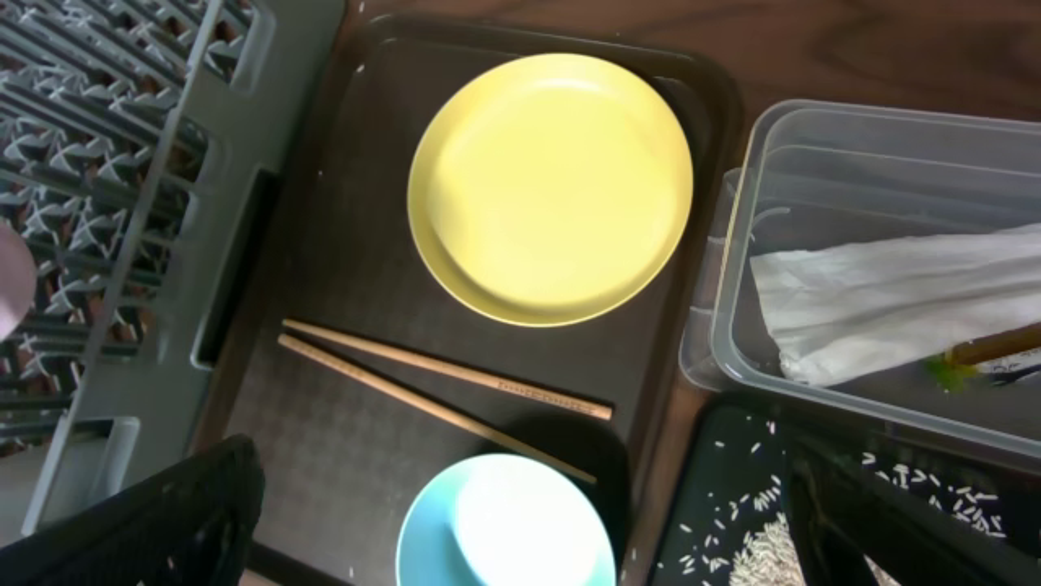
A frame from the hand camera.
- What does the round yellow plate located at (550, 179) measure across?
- about 187 mm
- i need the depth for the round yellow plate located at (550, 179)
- about 361 mm
